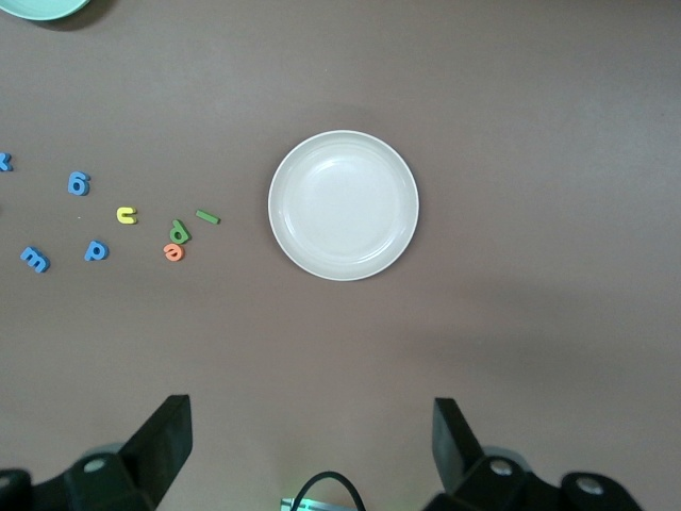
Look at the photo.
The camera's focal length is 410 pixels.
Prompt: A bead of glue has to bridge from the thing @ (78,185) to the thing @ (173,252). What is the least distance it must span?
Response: 13.4 cm

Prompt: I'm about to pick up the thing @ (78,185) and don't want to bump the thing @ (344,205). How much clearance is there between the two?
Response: 26.8 cm

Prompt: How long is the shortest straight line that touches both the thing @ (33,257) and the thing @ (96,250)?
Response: 5.9 cm

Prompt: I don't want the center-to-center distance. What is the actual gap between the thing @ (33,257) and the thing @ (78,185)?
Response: 11.1 cm

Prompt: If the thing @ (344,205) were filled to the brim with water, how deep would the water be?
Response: 1.8 cm

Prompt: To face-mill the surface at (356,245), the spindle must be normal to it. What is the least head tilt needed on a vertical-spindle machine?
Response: 1°

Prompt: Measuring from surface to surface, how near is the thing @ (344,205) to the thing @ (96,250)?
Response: 25.6 cm

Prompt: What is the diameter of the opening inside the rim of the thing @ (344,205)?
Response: 18.2 cm

